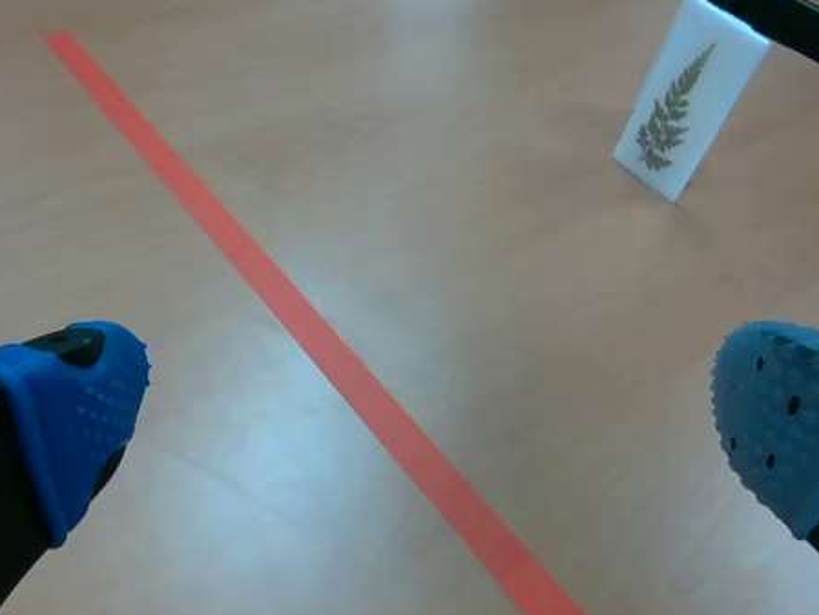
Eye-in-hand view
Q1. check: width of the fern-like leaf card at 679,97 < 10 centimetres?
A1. yes

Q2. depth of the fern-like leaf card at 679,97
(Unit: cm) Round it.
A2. around 45 centimetres

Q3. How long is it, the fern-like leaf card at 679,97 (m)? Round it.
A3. around 0.11 metres

